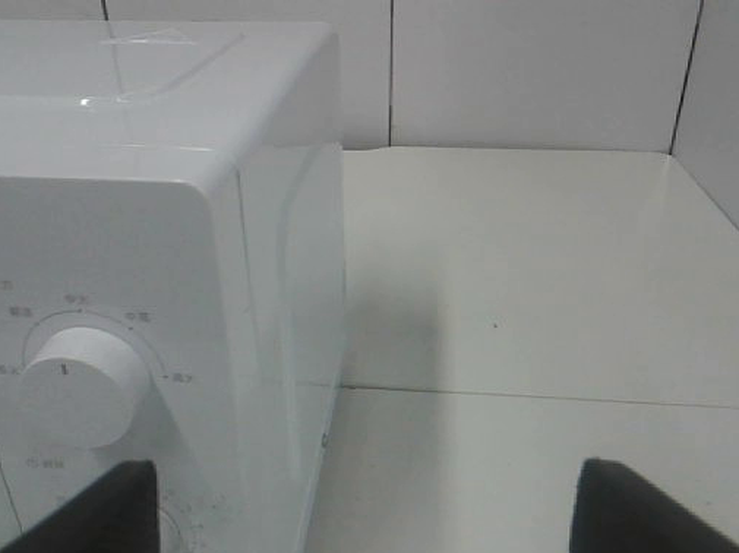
Question: How far ahead of the fingertips, in the direction they point, is the microwave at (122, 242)? Tell me briefly.
Answer: Approximately 11.7 centimeters.

Question: how far sideways is the microwave from the tool tip
Tell me briefly.
Answer: 7.2 centimeters left.

Question: I want to know the distance between the gripper fingertips and the round button at (85, 381). Tell me briefly.
Answer: Something like 14.0 centimeters.

